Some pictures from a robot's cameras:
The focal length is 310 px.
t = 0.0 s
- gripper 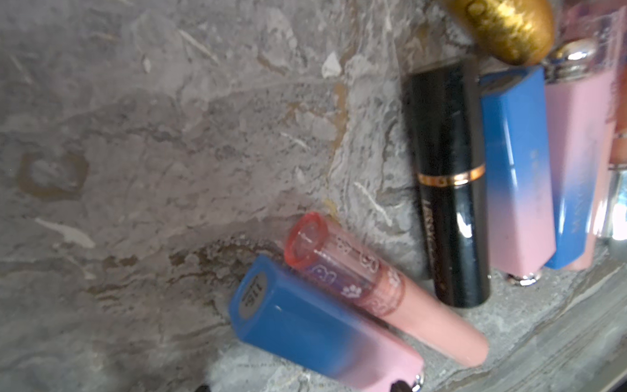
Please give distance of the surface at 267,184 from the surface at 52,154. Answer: 50 mm
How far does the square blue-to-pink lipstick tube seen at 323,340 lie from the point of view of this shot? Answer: 88 mm
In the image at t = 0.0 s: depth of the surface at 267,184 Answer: 89 mm
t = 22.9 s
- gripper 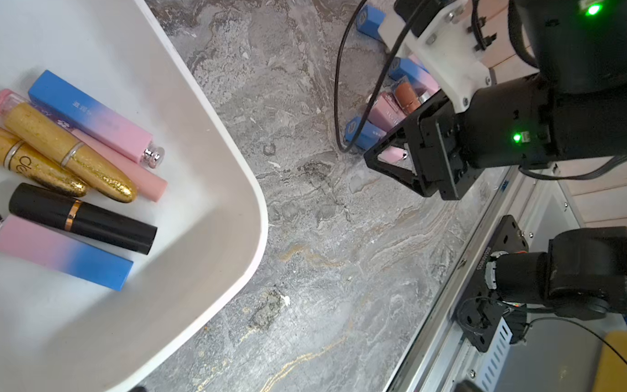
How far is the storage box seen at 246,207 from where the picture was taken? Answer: 211 mm
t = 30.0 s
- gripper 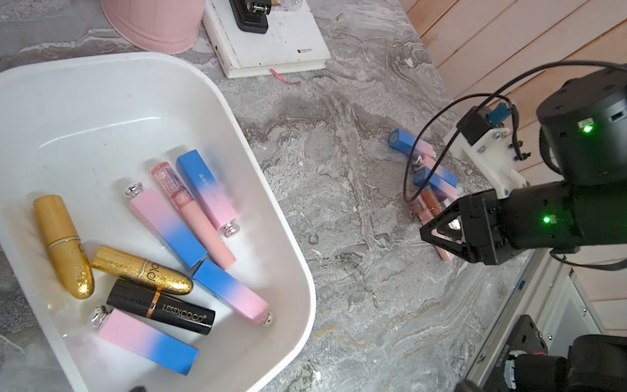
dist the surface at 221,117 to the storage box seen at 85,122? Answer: 108 mm
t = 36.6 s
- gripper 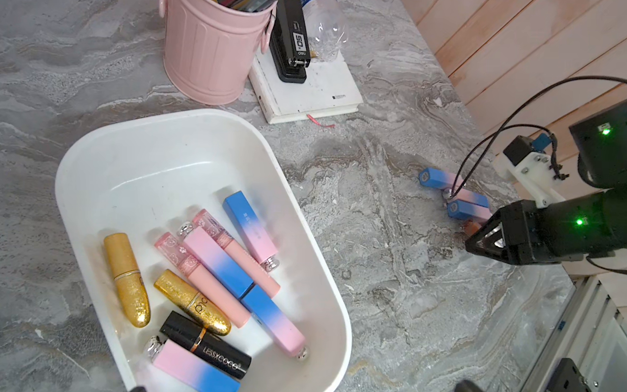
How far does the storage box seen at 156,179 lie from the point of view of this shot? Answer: 289 mm
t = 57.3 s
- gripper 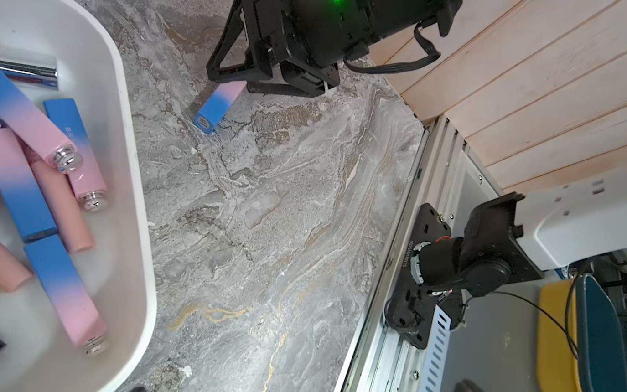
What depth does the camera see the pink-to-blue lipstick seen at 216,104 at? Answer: 309 mm
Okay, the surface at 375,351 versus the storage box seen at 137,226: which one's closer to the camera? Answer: the storage box seen at 137,226
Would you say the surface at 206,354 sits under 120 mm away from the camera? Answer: no
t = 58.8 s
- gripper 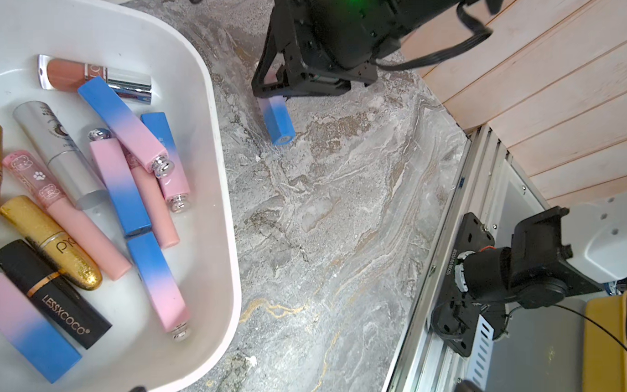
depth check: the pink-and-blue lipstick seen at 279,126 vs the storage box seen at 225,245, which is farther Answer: the pink-and-blue lipstick
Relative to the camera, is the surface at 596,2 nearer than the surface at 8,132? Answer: no
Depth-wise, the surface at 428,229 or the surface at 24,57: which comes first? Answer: the surface at 24,57
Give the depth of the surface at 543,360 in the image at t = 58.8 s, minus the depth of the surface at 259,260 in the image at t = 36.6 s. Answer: 199 mm
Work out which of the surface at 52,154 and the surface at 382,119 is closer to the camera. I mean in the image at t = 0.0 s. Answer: the surface at 52,154
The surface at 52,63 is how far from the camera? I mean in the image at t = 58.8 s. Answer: 223 mm
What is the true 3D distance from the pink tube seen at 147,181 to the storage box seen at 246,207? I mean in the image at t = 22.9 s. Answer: 72 mm
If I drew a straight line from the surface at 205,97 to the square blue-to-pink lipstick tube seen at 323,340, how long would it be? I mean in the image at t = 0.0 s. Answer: 71 mm
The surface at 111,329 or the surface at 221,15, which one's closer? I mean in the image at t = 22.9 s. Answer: the surface at 111,329
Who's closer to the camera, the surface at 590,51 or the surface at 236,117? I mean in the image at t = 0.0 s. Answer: the surface at 236,117
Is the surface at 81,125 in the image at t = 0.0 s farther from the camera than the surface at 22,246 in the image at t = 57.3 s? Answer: no
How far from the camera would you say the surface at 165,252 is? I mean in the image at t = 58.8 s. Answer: 243 mm
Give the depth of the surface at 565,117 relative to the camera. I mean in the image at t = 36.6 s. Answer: 570 mm
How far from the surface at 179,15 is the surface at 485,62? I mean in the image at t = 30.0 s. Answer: 554 mm
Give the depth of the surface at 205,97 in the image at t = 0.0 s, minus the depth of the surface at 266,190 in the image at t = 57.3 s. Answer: -252 mm
